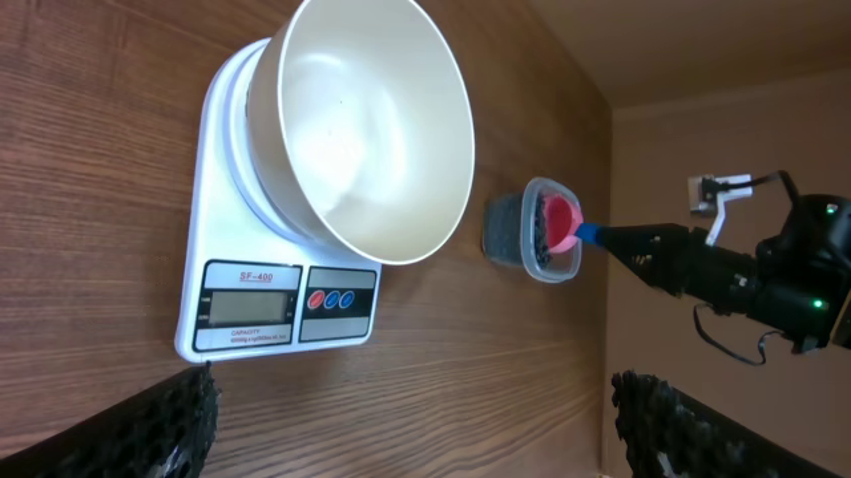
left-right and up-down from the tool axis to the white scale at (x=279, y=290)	Left: 9.8 cm, down: 8.5 cm.
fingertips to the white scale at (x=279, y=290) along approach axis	17.4 cm.
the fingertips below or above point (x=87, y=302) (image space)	Below.
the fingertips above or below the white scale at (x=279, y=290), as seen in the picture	Below.
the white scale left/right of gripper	Left.
